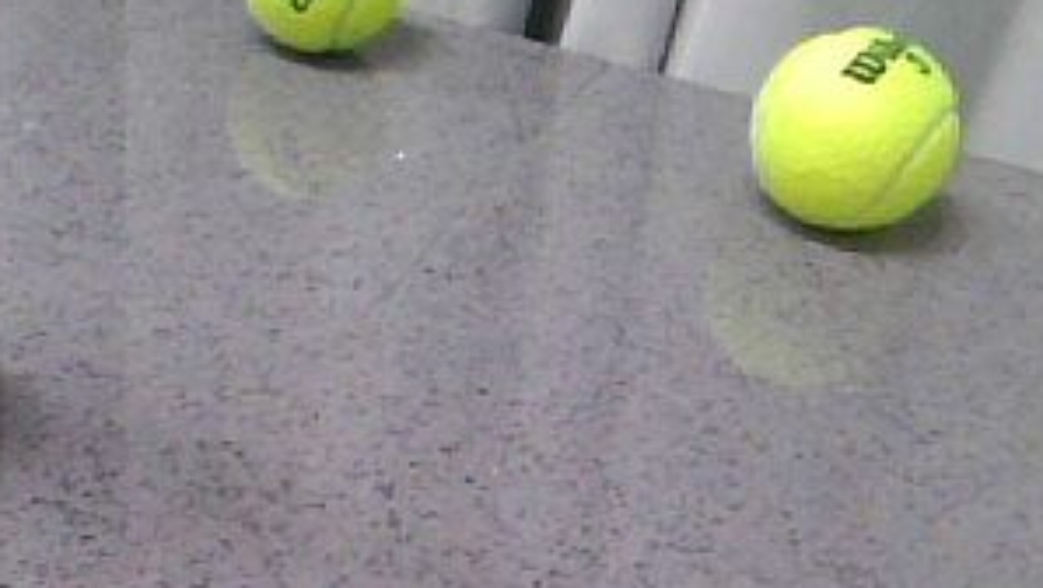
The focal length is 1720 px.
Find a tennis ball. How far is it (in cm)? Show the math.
Pixel: (852, 120)
Endpoints: (855, 29), (855, 229)
Apparent span = 229 - 29 = 200 px
Real span ~ 6.6 cm
Distance = focal length * real span / apparent span = 1720 * 6.6 / 200 = 56.8 cm
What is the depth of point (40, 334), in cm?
49.3
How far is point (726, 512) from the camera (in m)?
0.459
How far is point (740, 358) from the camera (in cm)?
52.5
